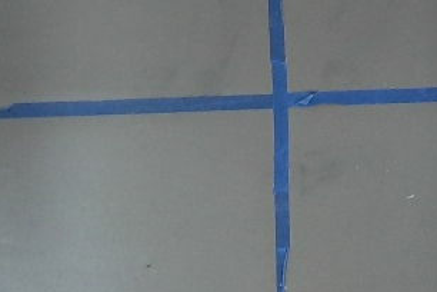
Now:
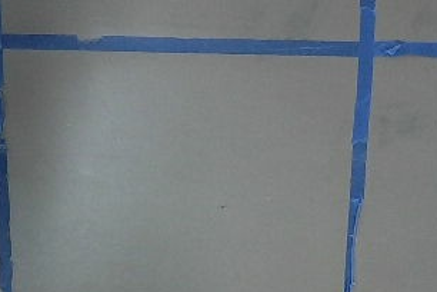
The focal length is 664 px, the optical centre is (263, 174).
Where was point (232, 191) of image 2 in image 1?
[156, 249]
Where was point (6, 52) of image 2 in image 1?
out of view
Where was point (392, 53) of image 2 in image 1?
[305, 103]
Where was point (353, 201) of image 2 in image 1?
[279, 250]
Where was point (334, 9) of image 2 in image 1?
[245, 63]
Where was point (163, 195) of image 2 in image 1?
[86, 259]
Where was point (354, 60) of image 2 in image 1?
[270, 112]
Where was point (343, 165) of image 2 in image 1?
[266, 216]
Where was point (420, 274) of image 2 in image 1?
out of view
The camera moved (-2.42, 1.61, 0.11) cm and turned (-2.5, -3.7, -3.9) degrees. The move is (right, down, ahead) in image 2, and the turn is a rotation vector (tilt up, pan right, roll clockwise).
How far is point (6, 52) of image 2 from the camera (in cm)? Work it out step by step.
Match in image 1: out of view, so can't triangulate
Depth by eye ~ 43.7 cm
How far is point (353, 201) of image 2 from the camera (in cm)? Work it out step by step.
Match in image 1: (279, 250)
Lens distortion: small
Corrected for the turn = (279, 250) rotated by (2.5, 3.7, 3.9) degrees = (318, 223)
Disparity in x = 318 - 353 = -35 px
Pixels from centre = 318 - 263 = 55 px
Depth = (focal length * move right - pixels from centre * move ahead) / disparity = (664 * (-2.42) - 55 * 0.11) / (-35) = (-1606.88 - 6.05) / (-35) = -1612.93 / (-35) = 46.1 cm
